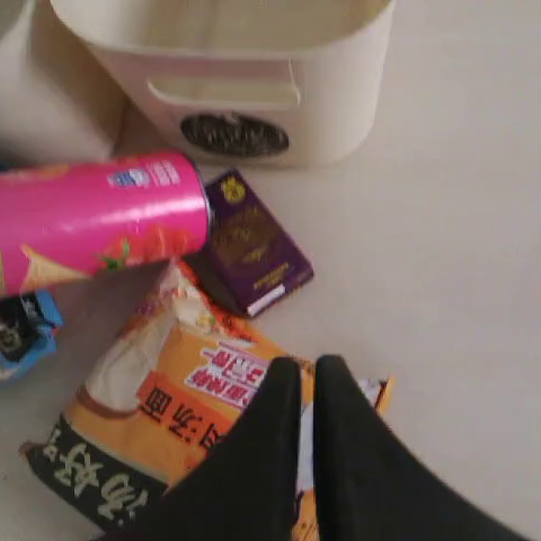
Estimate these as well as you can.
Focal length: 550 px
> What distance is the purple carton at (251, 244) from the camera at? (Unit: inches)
13.6 in.
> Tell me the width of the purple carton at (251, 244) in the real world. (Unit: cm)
5.0 cm.
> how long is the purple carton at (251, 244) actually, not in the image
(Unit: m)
0.087 m.
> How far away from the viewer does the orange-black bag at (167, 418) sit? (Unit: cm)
29.8 cm.
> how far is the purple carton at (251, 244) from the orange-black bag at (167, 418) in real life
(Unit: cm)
11.2 cm.
